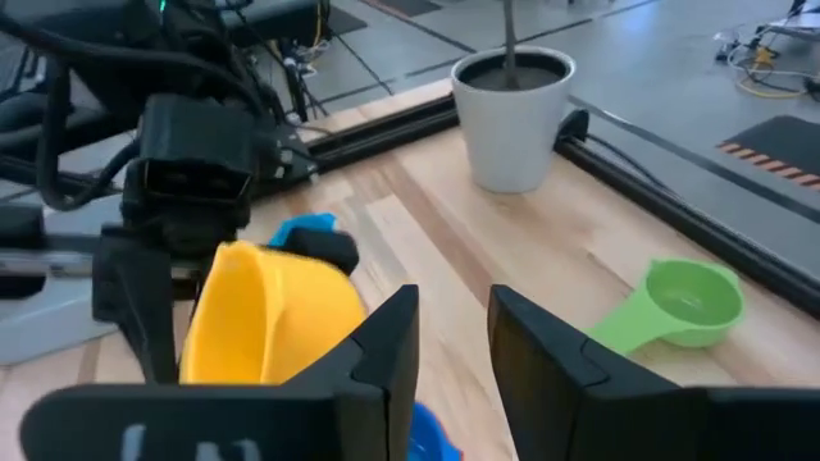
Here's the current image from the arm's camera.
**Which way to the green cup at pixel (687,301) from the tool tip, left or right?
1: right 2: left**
1

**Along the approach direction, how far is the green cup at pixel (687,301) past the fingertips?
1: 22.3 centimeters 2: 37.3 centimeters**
1

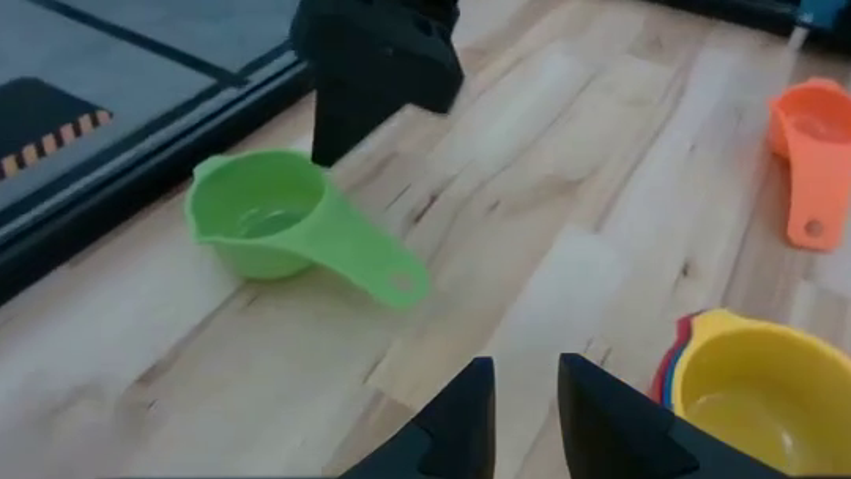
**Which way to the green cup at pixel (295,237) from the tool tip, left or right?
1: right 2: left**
2

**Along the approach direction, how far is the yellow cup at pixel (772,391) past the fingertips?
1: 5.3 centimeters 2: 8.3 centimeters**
2

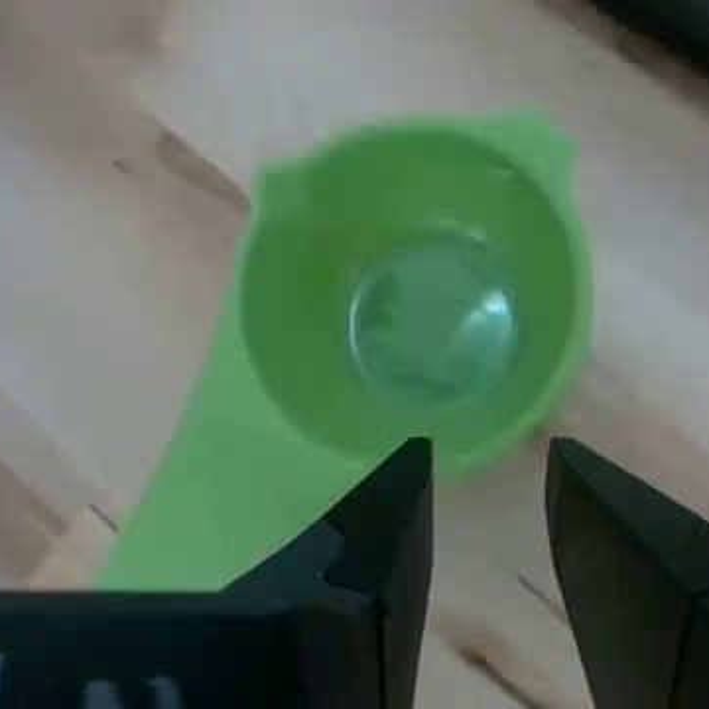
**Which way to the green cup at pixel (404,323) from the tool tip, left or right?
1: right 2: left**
2

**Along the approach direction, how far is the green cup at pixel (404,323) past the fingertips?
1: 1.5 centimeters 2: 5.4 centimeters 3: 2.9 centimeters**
2

